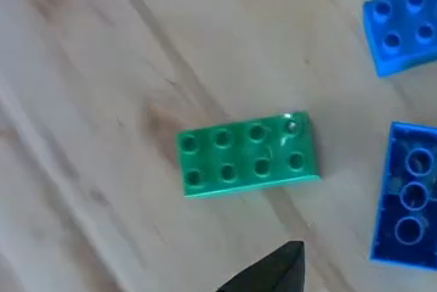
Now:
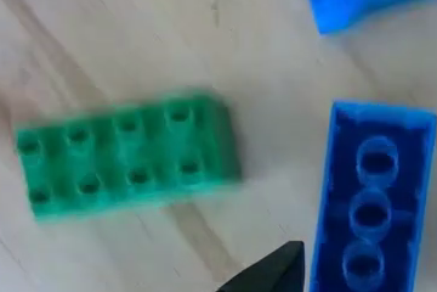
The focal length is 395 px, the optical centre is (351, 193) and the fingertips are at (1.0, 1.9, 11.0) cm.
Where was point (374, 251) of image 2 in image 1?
[417, 222]
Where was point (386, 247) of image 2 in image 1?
[425, 219]
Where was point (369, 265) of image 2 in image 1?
[413, 232]
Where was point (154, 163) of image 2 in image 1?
[272, 158]
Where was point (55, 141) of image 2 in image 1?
[205, 140]
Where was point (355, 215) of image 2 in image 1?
[403, 197]
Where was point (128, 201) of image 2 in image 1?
[252, 184]
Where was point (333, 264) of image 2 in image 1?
[391, 227]
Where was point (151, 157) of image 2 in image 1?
[270, 154]
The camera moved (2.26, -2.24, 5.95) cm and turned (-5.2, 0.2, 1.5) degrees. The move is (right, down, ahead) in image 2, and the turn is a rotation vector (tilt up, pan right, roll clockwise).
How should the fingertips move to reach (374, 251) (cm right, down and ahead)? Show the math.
In image 1: (417, 222)
Lens distortion: small
With the camera's turn undone = (417, 222) rotated by (5.2, -0.2, -1.5) degrees = (416, 184)
Disparity in y = 184 − 251 = -67 px
Pixels from centre = 184 − 193 = -9 px
Depth = (focal length × move down − pixels from centre × move ahead) ÷ disparity = (395 × (-2.24) − (-9) × 5.95) ÷ (-67) = (-884.8 − (-53.55)) ÷ (-67) = -831.25 ÷ (-67) = 12.4 cm
Right of the camera = (x − centre x) × depth ÷ focal length = (374 − 351) × 12.4 ÷ 395 = 0.7 cm
Down from the camera = (y − centre y) × depth ÷ focal length = (251 − 193) × 12.4 ÷ 395 = 1.8 cm
Offset = (right, down, depth) − fingertips = (0.7, 1.8, 12.4) − (1.0, 1.9, 11.0) = (-0.3, -0.1, 1.4) cm
Between the fingers? maybe
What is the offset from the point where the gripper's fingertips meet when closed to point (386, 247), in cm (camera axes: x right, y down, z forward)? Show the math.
In image 1: (425, 219)
Lens distortion: small
With the camera's turn undone = (425, 219) rotated by (5.2, -0.2, -1.5) degrees = (424, 181)
Disparity in y = 181 − 247 = -66 px
Pixels from centre = 181 − 193 = -12 px
Depth = (focal length × move down − pixels from centre × move ahead) ÷ disparity = (395 × (-2.24) − (-12) × 5.95) ÷ (-66) = (-884.8 − (-71.4)) ÷ (-66) = -813.4 ÷ (-66) = 12.3 cm
Right of the camera = (x − centre x) × depth ÷ focal length = (386 − 351) × 12.3 ÷ 395 = 1.1 cm
Down from the camera = (y − centre y) × depth ÷ focal length = (247 − 193) × 12.3 ÷ 395 = 1.7 cm
Offset = (right, down, depth) − fingertips = (1.1, 1.7, 12.3) − (1.0, 1.9, 11.0) = (0.1, -0.2, 1.3) cm
Between the fingers? maybe
